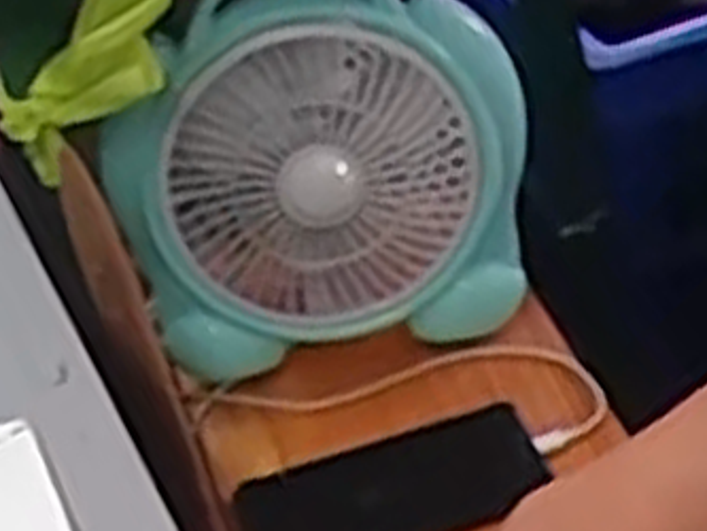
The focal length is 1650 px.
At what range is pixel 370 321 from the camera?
0.984 m

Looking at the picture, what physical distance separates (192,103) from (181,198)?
0.058m

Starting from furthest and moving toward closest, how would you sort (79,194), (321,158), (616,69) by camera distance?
(616,69) > (321,158) > (79,194)

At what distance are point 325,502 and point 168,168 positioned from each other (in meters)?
0.206

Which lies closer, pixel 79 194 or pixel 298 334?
pixel 79 194

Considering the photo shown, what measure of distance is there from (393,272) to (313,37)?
6.12 inches

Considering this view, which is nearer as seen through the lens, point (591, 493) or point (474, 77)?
point (591, 493)

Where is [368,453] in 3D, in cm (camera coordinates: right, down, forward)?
(0.8, 10.5, 93.7)

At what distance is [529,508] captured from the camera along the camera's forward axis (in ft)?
1.385

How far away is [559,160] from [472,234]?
0.275 ft

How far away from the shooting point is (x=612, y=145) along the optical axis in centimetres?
105.8

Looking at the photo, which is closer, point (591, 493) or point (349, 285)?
point (591, 493)

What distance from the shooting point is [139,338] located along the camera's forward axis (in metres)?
0.750

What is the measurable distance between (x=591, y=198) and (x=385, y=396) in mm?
192

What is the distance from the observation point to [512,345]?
3.259 ft

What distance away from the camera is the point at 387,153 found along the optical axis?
939 mm

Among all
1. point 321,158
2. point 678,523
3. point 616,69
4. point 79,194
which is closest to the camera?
point 678,523

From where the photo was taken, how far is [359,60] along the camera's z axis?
916 millimetres

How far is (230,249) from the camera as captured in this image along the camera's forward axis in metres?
0.957

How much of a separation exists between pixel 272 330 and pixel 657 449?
57.2 centimetres

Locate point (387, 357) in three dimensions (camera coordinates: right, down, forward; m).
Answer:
(0.020, 0.054, 0.982)

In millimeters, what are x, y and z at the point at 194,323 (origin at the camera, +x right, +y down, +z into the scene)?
(-95, 35, 991)

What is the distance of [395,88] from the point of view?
3.046ft
